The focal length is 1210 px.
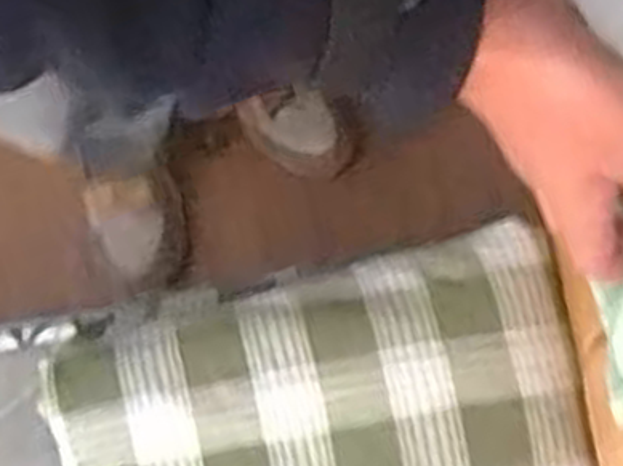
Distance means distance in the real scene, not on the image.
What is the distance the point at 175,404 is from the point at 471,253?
0.673 ft

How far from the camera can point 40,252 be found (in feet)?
4.612

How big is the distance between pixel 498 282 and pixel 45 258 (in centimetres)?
76.7

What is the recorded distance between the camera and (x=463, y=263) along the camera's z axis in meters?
0.767

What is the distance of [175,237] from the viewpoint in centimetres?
135.9

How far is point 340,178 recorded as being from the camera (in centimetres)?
138.1

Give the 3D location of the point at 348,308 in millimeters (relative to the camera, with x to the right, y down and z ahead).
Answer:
(23, 47, 762)

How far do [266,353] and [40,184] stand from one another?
0.726 m

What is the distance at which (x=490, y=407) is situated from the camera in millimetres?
742

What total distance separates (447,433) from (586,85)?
383 millimetres

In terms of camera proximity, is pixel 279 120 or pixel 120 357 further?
pixel 279 120

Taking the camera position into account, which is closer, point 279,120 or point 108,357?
point 108,357

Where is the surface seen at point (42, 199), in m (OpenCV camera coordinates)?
(-0.308, -0.040, 1.412)

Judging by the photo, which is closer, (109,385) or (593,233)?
(593,233)

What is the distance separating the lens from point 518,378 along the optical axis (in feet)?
2.448

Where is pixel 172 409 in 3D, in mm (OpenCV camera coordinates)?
(-83, 106, 748)

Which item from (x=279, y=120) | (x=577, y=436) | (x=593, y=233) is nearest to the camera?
(x=593, y=233)

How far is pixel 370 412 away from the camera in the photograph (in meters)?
0.747

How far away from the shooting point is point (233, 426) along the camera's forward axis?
0.746 metres

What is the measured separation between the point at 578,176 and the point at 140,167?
0.838m

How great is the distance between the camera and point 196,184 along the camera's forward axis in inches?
54.20

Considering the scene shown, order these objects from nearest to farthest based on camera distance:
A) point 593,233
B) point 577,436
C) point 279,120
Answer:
point 593,233, point 577,436, point 279,120

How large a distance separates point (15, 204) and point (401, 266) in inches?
30.30
